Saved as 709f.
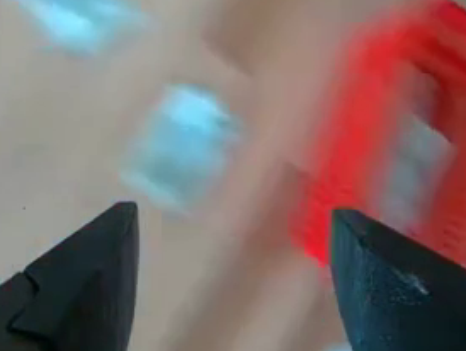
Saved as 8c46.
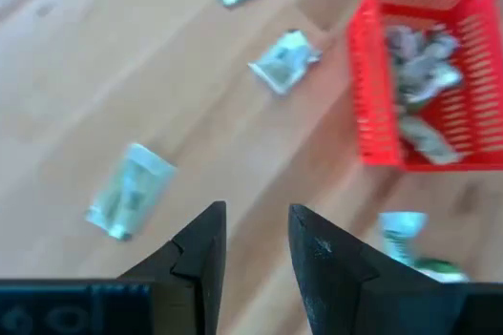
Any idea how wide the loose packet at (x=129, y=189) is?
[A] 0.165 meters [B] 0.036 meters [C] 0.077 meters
[B]
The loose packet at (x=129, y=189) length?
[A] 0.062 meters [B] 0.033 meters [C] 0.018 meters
[A]
